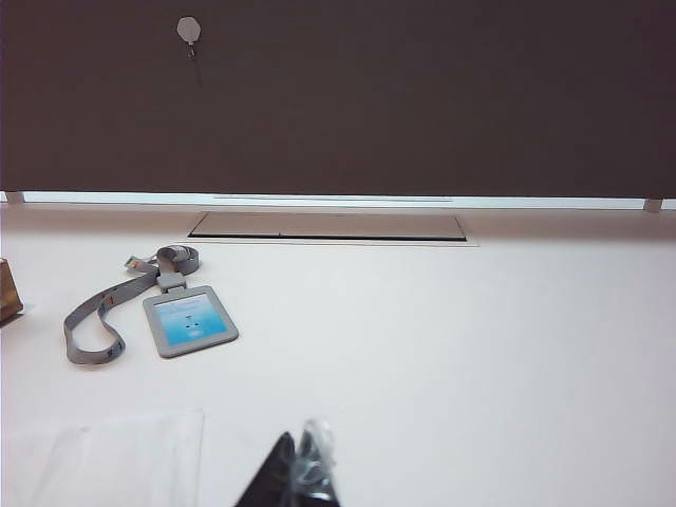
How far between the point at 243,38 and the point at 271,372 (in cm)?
46.8

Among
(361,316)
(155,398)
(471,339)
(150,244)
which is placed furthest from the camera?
(150,244)

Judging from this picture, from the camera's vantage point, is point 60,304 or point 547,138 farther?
point 547,138

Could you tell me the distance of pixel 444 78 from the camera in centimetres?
66.3

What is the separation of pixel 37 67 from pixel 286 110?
13.64 inches

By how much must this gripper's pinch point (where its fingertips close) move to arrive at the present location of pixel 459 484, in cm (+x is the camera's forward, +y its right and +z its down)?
(19.7, 7.9, 10.4)

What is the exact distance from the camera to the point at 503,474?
0.981ft

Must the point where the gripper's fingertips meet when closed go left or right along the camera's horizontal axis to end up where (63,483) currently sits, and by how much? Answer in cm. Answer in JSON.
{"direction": "left", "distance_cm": 16.1}

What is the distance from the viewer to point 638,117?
68.2cm

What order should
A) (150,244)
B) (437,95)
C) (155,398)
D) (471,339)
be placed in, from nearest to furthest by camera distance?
(155,398)
(471,339)
(150,244)
(437,95)

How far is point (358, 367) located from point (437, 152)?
417 millimetres

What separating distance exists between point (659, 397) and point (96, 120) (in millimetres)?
744

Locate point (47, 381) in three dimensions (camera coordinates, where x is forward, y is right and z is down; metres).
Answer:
(0.375, -0.231, 0.101)

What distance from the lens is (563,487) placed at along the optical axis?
0.291 metres

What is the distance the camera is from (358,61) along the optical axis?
655 mm

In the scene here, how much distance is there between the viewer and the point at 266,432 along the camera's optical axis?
32.9cm

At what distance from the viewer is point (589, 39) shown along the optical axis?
638mm

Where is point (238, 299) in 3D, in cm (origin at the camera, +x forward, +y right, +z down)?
(49.3, -10.9, 4.9)

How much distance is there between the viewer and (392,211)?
0.736m

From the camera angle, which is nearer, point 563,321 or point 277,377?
point 277,377

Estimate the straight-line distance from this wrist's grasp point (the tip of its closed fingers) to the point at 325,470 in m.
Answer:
0.230

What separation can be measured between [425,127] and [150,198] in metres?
0.440

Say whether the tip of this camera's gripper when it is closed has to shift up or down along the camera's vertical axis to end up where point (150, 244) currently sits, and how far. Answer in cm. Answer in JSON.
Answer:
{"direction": "up", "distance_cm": 4.7}

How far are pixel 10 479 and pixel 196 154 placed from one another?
510 mm

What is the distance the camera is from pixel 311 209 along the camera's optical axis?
743mm

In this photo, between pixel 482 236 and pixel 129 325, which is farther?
pixel 482 236

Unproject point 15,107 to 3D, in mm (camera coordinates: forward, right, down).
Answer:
(688, -470, -207)
